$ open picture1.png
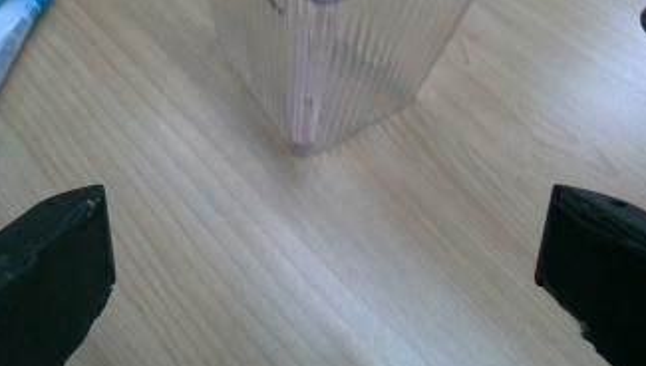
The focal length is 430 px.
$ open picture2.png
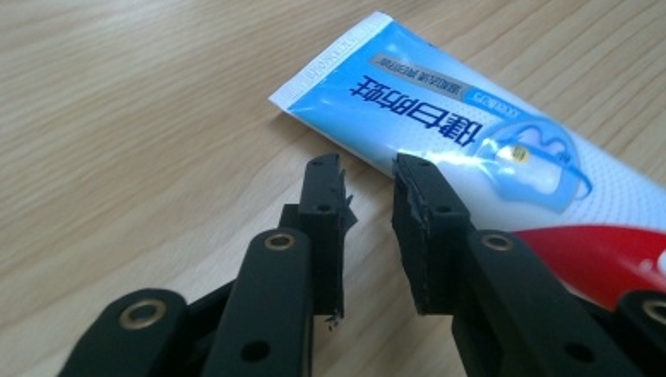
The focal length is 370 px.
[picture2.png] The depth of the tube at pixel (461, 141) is 96 mm.
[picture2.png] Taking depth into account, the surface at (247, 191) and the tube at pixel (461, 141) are 65 mm apart.
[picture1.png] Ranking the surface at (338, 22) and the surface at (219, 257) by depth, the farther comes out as the surface at (219, 257).
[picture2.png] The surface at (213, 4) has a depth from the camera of 144 mm.
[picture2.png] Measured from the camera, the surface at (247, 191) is 116 mm away.
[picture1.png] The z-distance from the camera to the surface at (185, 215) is 204 mm.
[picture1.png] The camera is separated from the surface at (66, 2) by 259 mm.
